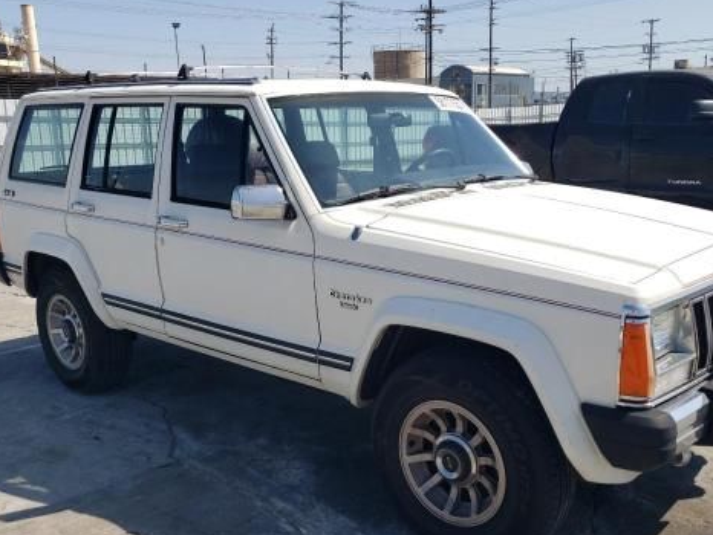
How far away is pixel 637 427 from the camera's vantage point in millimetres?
2756

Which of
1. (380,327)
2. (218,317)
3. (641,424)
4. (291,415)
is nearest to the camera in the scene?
(641,424)

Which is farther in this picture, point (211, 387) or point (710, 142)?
point (710, 142)

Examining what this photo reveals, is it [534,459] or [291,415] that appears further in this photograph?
[291,415]

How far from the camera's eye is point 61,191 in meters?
5.28

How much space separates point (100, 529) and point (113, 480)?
520 mm

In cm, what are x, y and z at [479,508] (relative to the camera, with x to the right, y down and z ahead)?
(51, 99, 330)

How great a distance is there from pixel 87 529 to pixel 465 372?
1.93 meters

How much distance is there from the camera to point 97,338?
532 centimetres

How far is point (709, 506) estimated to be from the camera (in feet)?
12.2

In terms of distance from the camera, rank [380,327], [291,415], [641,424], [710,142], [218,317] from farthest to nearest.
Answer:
1. [710,142]
2. [291,415]
3. [218,317]
4. [380,327]
5. [641,424]

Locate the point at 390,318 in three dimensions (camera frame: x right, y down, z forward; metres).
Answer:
(0.14, 0.21, 3.37)

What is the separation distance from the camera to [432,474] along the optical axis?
3.47 meters

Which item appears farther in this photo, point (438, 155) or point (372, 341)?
point (438, 155)

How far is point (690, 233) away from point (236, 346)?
2.26m

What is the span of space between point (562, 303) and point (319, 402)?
8.66 feet

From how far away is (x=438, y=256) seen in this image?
325 centimetres

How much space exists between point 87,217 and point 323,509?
240 cm

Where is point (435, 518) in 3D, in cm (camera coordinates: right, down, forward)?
(33, 107, 341)

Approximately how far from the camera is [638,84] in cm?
902

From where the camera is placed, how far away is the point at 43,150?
562 centimetres

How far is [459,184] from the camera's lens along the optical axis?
4255 mm

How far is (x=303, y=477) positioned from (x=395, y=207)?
149 cm
